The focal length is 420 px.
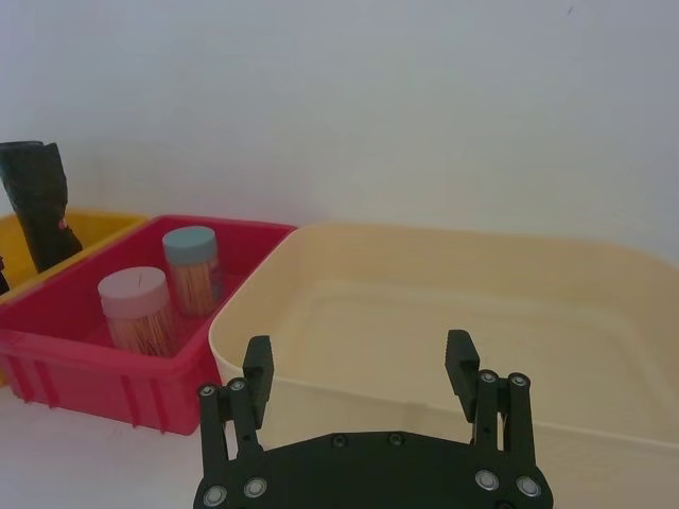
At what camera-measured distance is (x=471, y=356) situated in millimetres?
154

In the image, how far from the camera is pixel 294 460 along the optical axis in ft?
0.35

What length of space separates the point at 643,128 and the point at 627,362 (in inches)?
8.25

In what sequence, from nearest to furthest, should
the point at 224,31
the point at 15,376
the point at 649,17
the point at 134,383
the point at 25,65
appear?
the point at 134,383 < the point at 15,376 < the point at 649,17 < the point at 224,31 < the point at 25,65

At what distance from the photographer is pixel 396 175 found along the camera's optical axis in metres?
0.44

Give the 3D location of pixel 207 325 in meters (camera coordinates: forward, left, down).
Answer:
(0.298, 0.094, 0.051)

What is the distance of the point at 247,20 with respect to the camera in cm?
40.6

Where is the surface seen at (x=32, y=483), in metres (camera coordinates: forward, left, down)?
(0.268, 0.198, 0.148)

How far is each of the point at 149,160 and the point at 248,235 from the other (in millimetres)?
153

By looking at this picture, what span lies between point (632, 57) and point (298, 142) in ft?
1.02

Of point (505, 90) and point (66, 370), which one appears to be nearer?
point (66, 370)

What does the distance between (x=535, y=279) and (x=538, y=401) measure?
0.473 feet

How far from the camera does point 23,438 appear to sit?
298 mm

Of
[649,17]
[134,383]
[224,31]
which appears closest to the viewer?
[134,383]

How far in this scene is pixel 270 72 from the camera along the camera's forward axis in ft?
1.39

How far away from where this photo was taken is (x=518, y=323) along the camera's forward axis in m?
0.42

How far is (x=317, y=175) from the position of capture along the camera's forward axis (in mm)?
456

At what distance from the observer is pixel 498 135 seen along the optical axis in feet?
1.31

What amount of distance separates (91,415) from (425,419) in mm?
266

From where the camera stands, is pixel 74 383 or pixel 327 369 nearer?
pixel 74 383

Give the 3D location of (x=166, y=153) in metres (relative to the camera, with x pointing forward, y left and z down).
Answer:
(0.485, 0.202, -0.117)

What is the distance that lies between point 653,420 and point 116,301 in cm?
41.2
